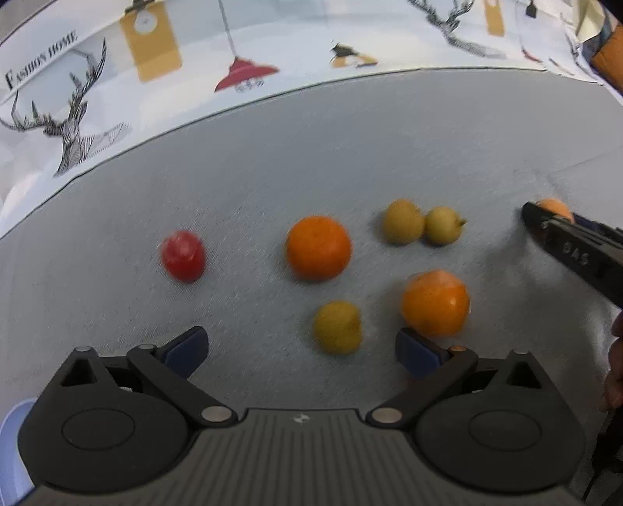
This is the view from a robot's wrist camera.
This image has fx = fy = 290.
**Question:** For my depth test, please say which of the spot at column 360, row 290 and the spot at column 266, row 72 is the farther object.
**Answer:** The spot at column 266, row 72.

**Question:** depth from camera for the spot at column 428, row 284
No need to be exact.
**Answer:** 0.14 metres.

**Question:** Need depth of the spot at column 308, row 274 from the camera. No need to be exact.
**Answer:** 0.17 metres.

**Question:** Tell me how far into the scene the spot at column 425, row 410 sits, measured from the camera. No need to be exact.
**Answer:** 0.06 metres.

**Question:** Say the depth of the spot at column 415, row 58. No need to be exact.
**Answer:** 0.31 metres.

